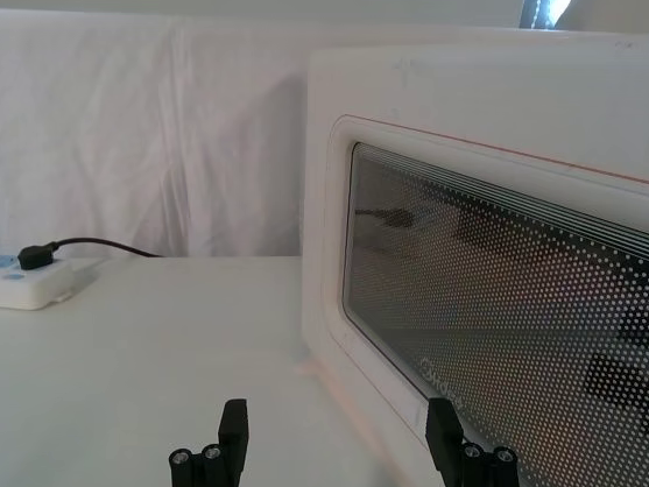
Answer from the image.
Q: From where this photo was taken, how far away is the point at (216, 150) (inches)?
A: 25.0 in
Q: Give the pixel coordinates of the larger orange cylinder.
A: This photo doesn't show any larger orange cylinder.
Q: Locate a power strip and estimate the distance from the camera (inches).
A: (11, 281), 18.0 in
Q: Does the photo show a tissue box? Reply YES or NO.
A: NO
